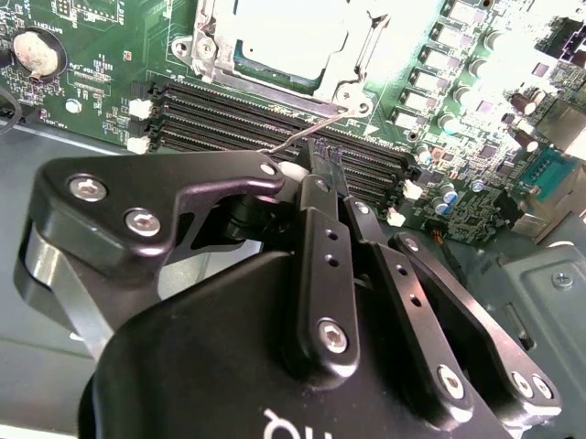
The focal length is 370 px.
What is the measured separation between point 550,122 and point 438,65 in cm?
6.8

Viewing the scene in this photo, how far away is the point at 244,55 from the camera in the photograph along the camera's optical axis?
6.54 inches

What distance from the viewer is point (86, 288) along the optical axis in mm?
67

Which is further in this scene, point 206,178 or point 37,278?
point 206,178

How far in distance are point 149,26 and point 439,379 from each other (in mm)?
182

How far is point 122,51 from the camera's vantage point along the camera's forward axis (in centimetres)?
17.5

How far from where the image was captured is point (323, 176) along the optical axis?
139mm

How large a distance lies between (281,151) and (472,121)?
0.334 feet

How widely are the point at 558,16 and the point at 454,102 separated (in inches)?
2.08

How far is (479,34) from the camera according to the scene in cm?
16.5

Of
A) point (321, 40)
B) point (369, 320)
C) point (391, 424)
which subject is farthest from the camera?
point (321, 40)

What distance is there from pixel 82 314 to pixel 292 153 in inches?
5.80

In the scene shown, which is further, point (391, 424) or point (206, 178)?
point (206, 178)

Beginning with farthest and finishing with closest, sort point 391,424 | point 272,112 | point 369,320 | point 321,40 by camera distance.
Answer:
point 272,112 > point 321,40 > point 369,320 > point 391,424

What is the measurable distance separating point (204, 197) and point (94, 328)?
41 mm

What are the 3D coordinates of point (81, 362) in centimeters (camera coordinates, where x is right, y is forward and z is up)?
(-6.6, 11.3, -4.6)

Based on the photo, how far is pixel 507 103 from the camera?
0.601 feet

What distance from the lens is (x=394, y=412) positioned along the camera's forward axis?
68 millimetres

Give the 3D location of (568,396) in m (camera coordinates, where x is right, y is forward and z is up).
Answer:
(0.105, 0.136, -0.068)

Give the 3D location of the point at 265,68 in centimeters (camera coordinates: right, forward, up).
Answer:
(-1.2, 17.3, 7.2)

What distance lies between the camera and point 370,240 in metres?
0.115

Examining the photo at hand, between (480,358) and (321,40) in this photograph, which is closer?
(480,358)

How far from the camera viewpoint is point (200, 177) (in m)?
0.096
